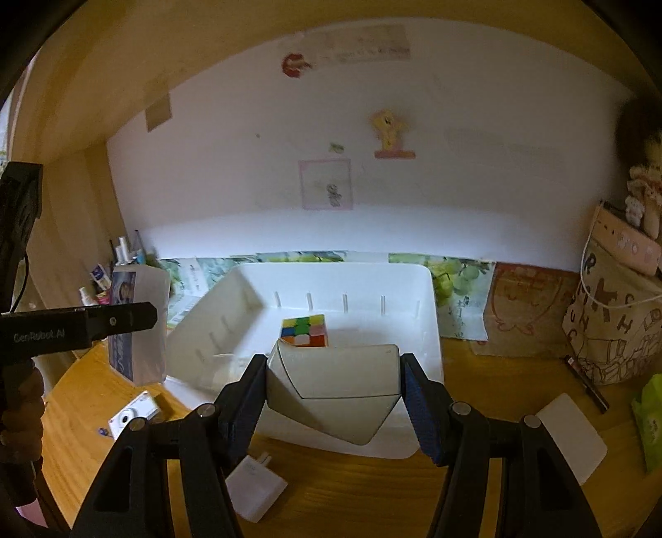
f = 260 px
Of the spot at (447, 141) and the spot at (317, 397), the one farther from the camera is the spot at (447, 141).
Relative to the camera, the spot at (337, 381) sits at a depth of 10.0cm.
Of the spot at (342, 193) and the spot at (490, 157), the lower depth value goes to the spot at (490, 157).
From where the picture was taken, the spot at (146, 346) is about 14.6cm away.
